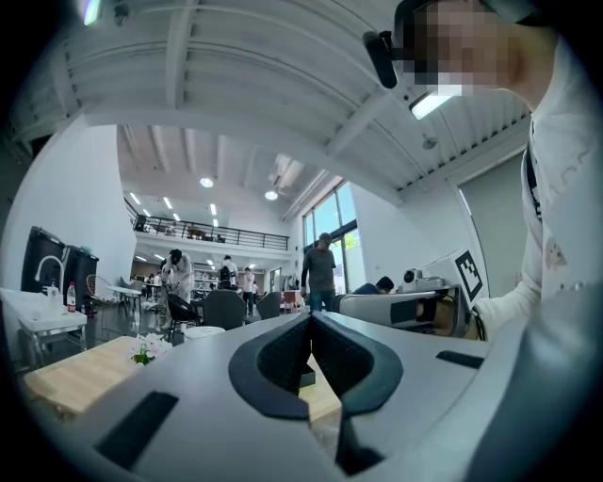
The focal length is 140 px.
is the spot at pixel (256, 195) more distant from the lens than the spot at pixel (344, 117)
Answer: yes
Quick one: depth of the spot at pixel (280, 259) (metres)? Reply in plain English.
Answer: Looks like 6.55 meters.
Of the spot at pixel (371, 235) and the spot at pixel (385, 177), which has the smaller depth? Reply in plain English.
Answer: The spot at pixel (385, 177) is closer.
